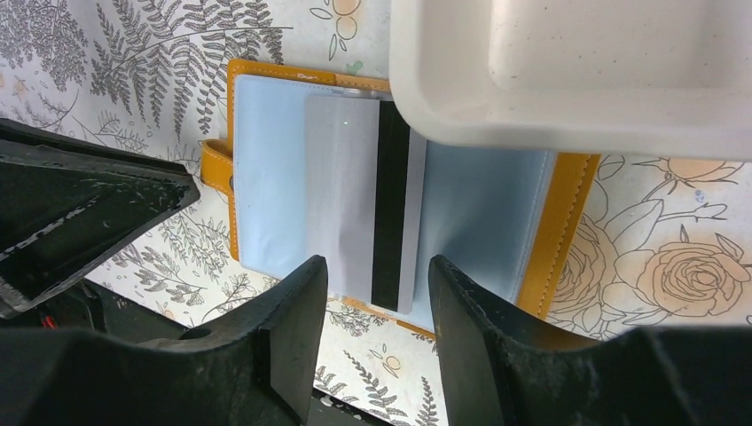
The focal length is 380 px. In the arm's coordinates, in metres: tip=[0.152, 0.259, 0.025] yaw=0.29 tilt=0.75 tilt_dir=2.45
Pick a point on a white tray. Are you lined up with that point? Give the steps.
White tray: at (591, 75)
Going straight down, the gripper lands at: (386, 257)
Offset right in the image ≈ 0.065 m
Offset up in the image ≈ 0.068 m
Image right, in the arm's axes = (cos(yaw), sin(yaw)) = (cos(0.29), sin(0.29)) = (0.958, 0.286)
Image up, in the arm's axes = (-sin(yaw), cos(yaw)) = (-0.286, 0.958)
Move = offset right * image right + offset up * image up = 0.065 * (0.958, 0.286) + 0.068 * (-0.286, 0.958) = (0.043, 0.084) m
New position = tip + move = (0.152, 0.259) + (0.043, 0.084) = (0.195, 0.343) m
Distance to move = sqrt(0.043^2 + 0.084^2) = 0.094 m
Lined up (within 0.02 m)? 0.094 >= 0.02, so no
